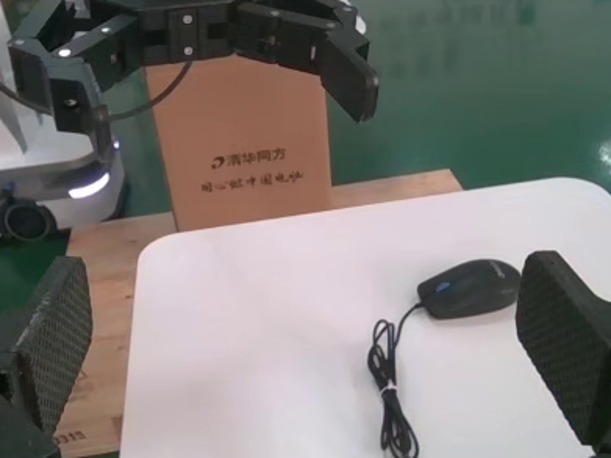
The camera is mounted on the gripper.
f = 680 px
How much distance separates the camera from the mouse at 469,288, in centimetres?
69.3cm, roughly.
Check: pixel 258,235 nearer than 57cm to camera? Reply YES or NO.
NO
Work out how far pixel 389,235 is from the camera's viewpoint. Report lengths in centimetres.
Close to 83.1cm.
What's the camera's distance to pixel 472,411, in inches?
It's 23.3in away.
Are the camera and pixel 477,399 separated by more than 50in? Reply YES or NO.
NO
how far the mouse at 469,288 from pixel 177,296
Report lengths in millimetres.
Just about 310mm.
